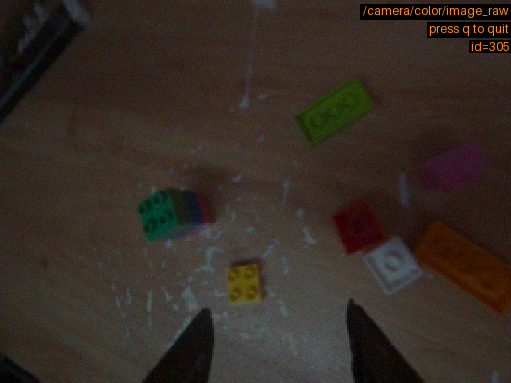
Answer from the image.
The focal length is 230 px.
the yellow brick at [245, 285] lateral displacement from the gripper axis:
3 cm to the left.
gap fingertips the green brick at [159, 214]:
14 cm.
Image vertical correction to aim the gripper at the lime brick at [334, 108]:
Up.
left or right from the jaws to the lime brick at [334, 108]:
Right.
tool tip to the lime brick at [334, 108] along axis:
16 cm.
